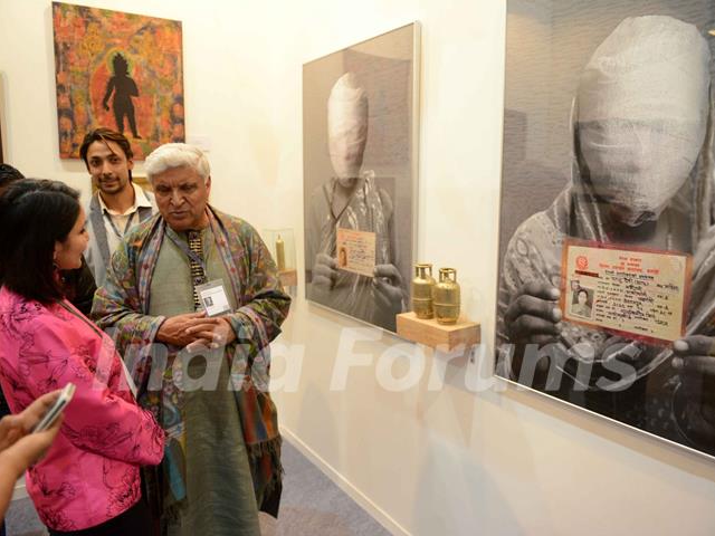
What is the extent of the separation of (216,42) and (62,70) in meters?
0.82

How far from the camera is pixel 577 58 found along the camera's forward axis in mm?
1491

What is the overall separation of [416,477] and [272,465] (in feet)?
2.17

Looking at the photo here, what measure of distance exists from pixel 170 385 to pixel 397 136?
126 centimetres

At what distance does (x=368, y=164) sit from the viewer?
238 cm

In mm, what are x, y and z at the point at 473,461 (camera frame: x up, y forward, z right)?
(-720, 2019, 430)

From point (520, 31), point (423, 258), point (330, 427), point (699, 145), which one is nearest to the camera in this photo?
point (699, 145)

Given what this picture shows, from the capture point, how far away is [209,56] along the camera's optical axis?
3.08 m

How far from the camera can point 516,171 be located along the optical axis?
170 cm

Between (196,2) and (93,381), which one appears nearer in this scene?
(93,381)

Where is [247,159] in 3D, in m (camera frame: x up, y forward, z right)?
(0.65, 3.24, -0.65)

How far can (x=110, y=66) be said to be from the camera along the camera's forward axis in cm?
282

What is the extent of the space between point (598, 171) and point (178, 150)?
1273 mm

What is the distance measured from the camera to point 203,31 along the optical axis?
3050 millimetres

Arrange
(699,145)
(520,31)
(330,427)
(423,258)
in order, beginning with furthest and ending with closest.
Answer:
(330,427), (423,258), (520,31), (699,145)

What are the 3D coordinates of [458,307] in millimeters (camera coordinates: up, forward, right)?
(-137, 1877, 349)

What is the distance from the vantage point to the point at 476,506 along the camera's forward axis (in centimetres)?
201

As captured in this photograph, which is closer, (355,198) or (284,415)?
(355,198)

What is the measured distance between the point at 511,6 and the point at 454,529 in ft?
6.18

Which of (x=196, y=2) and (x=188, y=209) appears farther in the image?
(x=196, y=2)

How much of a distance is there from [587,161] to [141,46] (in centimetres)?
240

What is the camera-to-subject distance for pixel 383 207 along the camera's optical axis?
7.60 ft

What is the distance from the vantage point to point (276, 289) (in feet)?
6.41
